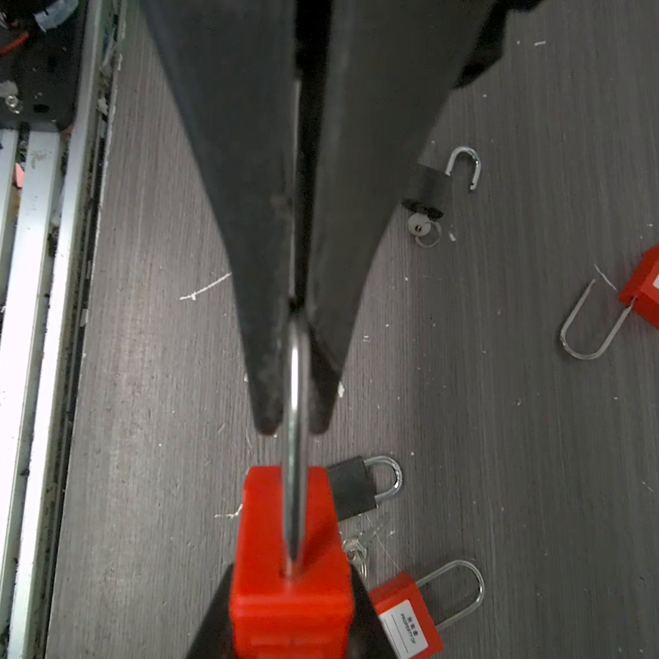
1. The open black padlock at [428, 183] is the target. How far do I shift sideways and vertically to align? Give it in centimetres.
right by 10.4, up by 6.3
2. How far must you still advance to be level with the open black padlock at [428, 183]? Give it in centimetres. Just the number.
24.6
3. How far apart are the jaw tips and the red padlock at [287, 624]? Give it in centimetres. Just the number.
2.8
